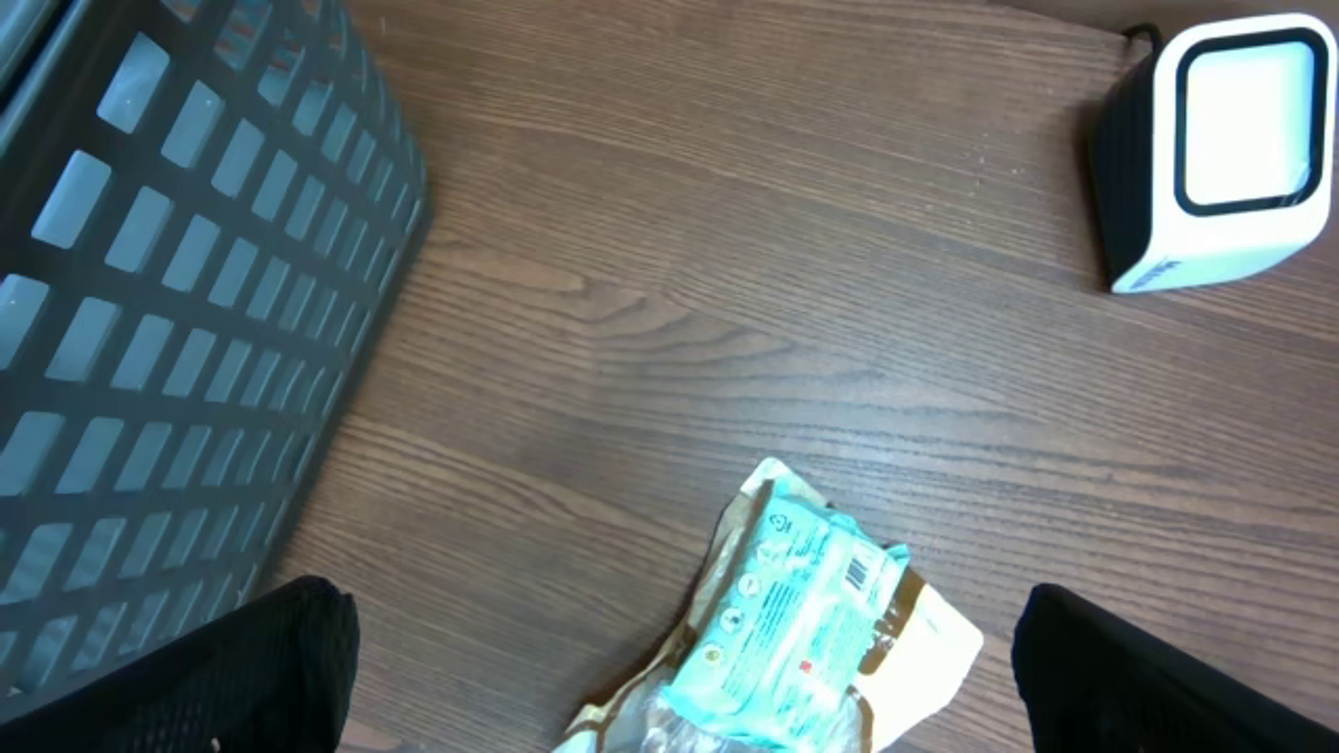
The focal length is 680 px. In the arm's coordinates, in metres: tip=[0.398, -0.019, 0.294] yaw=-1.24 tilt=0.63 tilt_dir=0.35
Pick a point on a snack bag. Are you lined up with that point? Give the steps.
Snack bag: pixel (821, 649)
Spot straight below the gripper: (678, 528)
Offset right in the image: about 0.071 m
Offset up in the image: about -0.056 m
Image right, in the arm's axes = (cos(yaw), sin(yaw)) = (cos(-1.24), sin(-1.24)) = (0.325, -0.946)
Image up, in the arm's axes = (-sin(yaw), cos(yaw)) = (0.946, 0.325)
Move = offset right * image right + offset up * image up = 0.071 * (0.325, -0.946) + (-0.056) * (0.946, 0.325) = (-0.030, -0.085) m
Goal = tip + move = (0.398, -0.019) + (-0.030, -0.085) = (0.368, -0.104) m
Distance to move = sqrt((-0.030)^2 + (-0.085)^2) = 0.090 m
Lined up (within 0.02 m)? 0.090 >= 0.02, so no
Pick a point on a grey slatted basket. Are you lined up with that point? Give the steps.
Grey slatted basket: pixel (216, 210)
Spot straight below the gripper: (678, 528)
Offset right in the image: about -0.159 m
Offset up in the image: about 0.113 m
Image right, in the arm's axes = (cos(yaw), sin(yaw)) = (cos(-1.24), sin(-1.24)) = (0.325, -0.946)
Image up, in the arm's axes = (-sin(yaw), cos(yaw)) = (0.946, 0.325)
Move = offset right * image right + offset up * image up = -0.159 * (0.325, -0.946) + 0.113 * (0.946, 0.325) = (0.055, 0.187) m
Goal = tip + move = (0.398, -0.019) + (0.055, 0.187) = (0.453, 0.168) m
Distance to move = sqrt(0.055^2 + 0.187^2) = 0.195 m
Lined up (within 0.02 m)? 0.195 >= 0.02, so no
